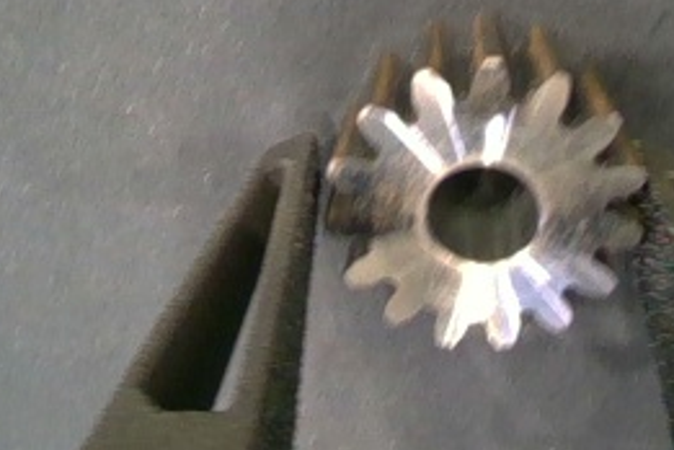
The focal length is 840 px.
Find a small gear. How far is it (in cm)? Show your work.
Position in the image: (489, 192)
Edges: (368, 222), (643, 174)
Size in the image = √((643 - 368)² + (222 - 174)²) = 279 px
Physical size ≈ 3.7 cm
Depth = focal length × physical size / size in the image = 840 × 3.7 / 279 = 11.1 cm
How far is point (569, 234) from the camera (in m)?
0.113
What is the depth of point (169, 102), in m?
0.135
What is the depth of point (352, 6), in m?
0.126
